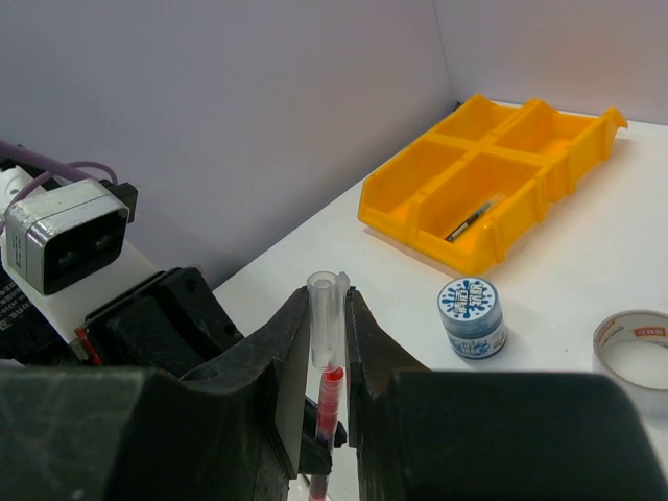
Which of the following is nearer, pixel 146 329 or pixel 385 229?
pixel 146 329

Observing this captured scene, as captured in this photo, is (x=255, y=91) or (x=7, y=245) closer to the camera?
(x=7, y=245)

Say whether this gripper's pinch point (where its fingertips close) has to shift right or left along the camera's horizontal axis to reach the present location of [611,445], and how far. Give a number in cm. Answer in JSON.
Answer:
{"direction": "right", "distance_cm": 2.6}

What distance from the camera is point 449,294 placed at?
0.446 metres

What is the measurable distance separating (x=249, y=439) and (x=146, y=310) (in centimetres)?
16.4

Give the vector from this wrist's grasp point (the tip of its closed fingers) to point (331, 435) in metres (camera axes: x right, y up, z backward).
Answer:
(0.000, -0.069, -0.042)

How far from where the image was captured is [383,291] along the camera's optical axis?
58.2 cm

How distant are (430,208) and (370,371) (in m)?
0.527

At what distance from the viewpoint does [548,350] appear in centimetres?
43.2

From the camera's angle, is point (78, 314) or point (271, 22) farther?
point (271, 22)

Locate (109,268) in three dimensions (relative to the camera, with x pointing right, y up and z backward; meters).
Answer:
(-0.121, -0.011, -0.210)

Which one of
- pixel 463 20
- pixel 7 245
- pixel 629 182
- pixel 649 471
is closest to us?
pixel 649 471

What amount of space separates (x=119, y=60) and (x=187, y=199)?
0.226 meters

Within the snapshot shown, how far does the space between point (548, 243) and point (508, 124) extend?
0.679ft

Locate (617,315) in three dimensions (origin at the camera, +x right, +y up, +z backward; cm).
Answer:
(26.0, -6.5, -38.5)

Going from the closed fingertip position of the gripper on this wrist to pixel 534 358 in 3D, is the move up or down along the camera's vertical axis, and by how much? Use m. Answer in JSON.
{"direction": "down", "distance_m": 0.099}

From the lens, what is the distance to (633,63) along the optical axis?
59.9 cm

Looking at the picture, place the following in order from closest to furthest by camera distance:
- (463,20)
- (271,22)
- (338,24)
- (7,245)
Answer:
(7,245) < (271,22) < (338,24) < (463,20)

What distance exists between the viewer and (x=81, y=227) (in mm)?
178

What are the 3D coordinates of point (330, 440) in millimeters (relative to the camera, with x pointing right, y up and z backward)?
(-6, -92, -193)

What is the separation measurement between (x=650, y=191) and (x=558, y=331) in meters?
0.254

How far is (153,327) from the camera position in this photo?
0.647ft

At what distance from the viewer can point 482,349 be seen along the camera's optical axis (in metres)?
0.439

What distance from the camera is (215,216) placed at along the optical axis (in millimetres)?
732

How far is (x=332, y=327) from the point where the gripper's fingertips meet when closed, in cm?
1.3

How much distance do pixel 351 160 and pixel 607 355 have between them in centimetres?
58.6

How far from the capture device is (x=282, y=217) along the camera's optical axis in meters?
0.809
